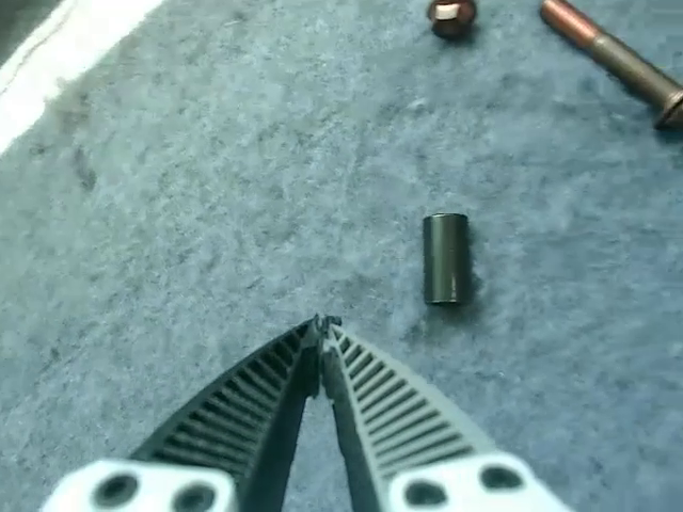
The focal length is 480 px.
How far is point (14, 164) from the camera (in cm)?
29.4
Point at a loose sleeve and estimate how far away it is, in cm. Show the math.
Location: (446, 258)
Edges: (446, 213), (448, 302)
Size in the image = sqrt((448 - 446)^2 + (302 - 213)^2) = 89 px
Physical size ≈ 3.4 cm
Distance from the camera = focal length * physical size / size in the image = 480 * 3.4 / 89 = 18.3 cm
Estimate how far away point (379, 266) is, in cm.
20.8
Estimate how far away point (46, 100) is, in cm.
29.1
